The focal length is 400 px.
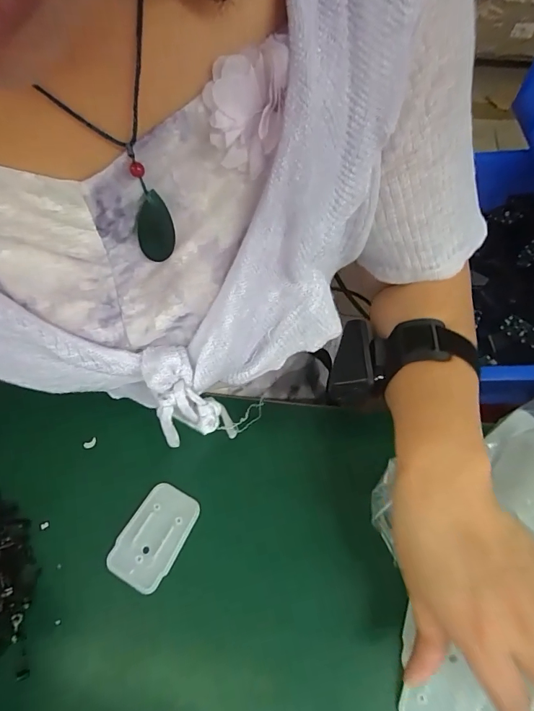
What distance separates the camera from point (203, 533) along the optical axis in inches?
13.45

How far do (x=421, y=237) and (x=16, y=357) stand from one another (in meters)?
0.253

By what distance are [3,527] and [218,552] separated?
167mm

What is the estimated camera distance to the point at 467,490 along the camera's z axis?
0.223m

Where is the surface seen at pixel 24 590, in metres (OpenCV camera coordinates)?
(-0.173, 0.167, 0.286)

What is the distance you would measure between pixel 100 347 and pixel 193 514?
163 millimetres

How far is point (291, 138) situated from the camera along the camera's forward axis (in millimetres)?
158

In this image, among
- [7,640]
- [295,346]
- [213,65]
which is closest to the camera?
[213,65]

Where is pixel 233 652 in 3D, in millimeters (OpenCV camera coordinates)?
(-25, 220, 298)

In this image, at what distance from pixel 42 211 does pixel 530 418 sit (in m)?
0.369

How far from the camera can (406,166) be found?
218mm

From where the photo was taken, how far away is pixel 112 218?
177 mm

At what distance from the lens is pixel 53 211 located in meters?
0.171

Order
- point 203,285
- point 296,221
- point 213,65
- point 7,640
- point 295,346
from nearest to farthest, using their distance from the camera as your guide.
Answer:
1. point 213,65
2. point 296,221
3. point 203,285
4. point 295,346
5. point 7,640

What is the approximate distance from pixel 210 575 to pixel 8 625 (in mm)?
141

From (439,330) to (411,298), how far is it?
3.8 centimetres

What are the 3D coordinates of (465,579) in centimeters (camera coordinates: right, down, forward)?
(10.1, 11.4, 20.4)

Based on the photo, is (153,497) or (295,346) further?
(153,497)

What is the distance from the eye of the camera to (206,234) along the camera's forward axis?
0.189 meters

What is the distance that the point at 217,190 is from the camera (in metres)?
0.186

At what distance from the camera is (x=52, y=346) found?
19.9cm

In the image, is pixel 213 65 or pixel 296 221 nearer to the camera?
pixel 213 65
